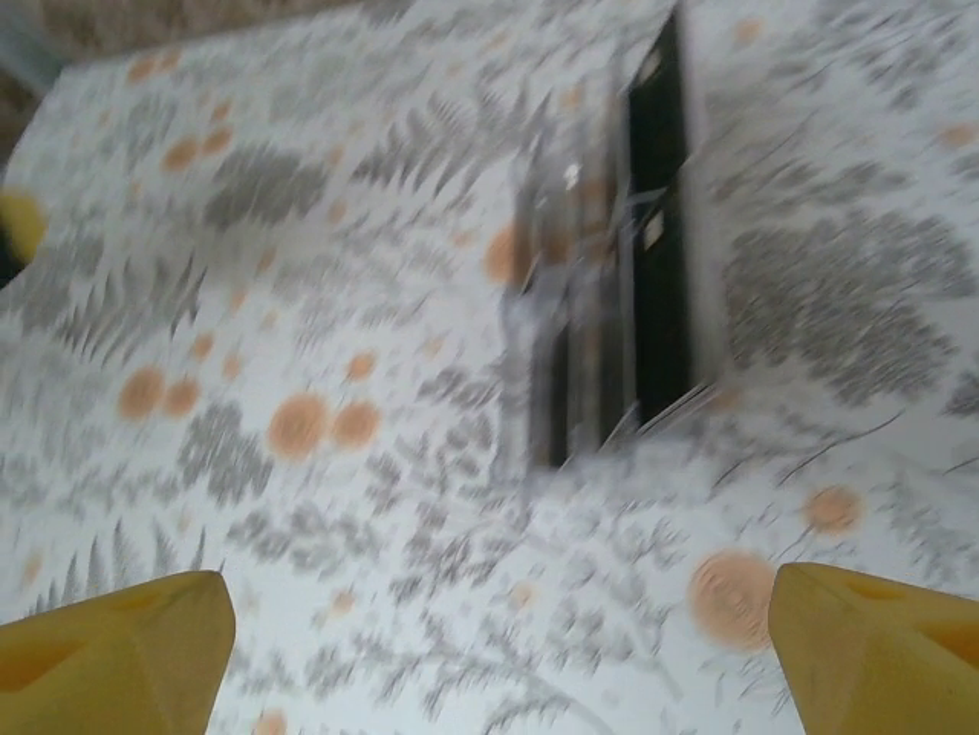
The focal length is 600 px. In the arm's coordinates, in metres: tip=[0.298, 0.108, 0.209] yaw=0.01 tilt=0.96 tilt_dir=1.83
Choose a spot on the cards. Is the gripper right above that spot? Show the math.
Cards: pixel (657, 231)
Going straight down, the gripper lands at: (651, 645)
Error right in the image ≈ 0.032 m
Error up in the image ≈ 0.132 m
Image right, in the arm's axes = (cos(yaw), sin(yaw)) = (cos(0.01), sin(0.01)) = (1.000, 0.010)
Image up, in the arm's axes = (-sin(yaw), cos(yaw)) = (-0.010, 1.000)
Move = error right × image right + error up × image up = 0.032 × (1.000, 0.010) + 0.132 × (-0.010, 1.000) = (0.031, 0.132) m
Target = tip + move = (0.298, 0.108) + (0.031, 0.132) = (0.329, 0.240) m
Distance to move = √(0.031² + 0.132²) = 0.136 m
Lined up (within 0.02 m)? 0.136 ≥ 0.02, so no
